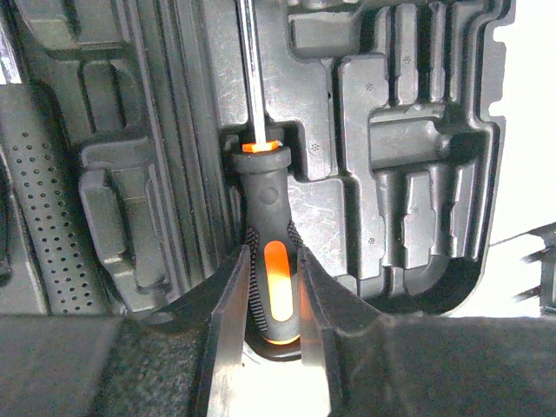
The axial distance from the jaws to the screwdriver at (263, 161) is 1.8 cm.
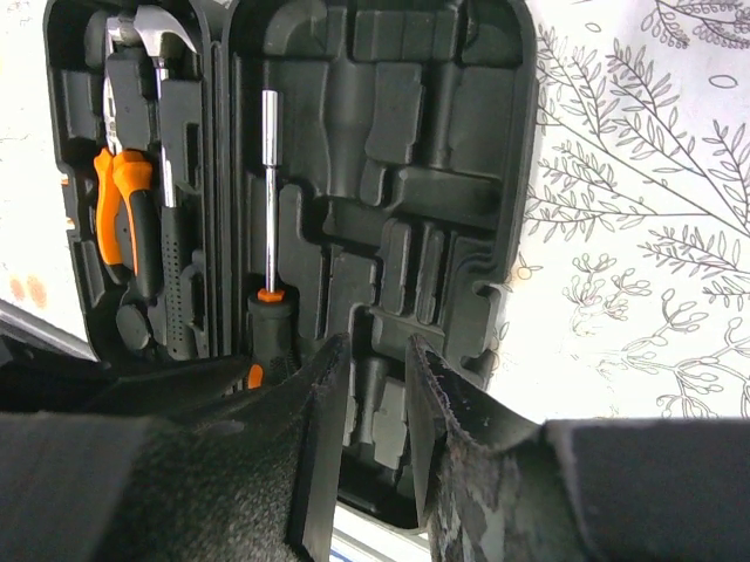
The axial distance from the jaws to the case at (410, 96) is 9.7 cm.
